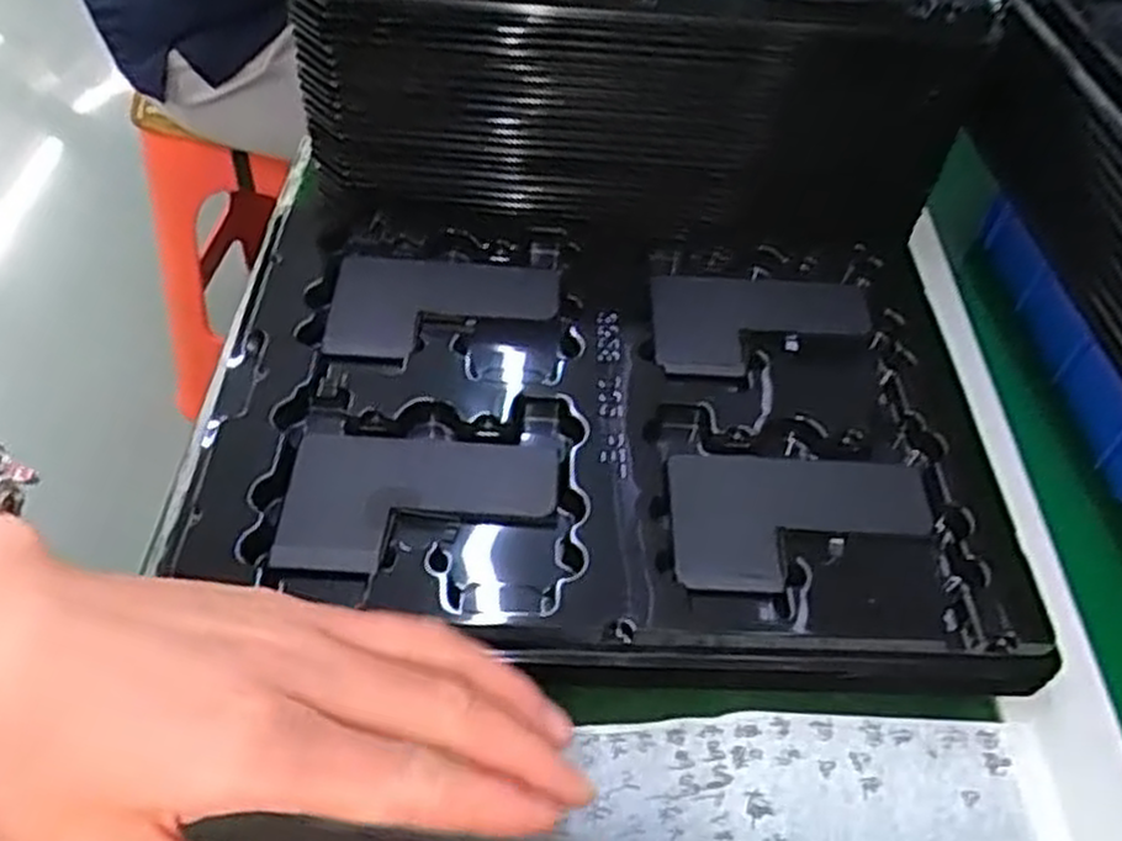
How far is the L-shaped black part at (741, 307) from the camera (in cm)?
40.3
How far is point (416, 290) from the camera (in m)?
0.396
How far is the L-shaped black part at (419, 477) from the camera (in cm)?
32.8
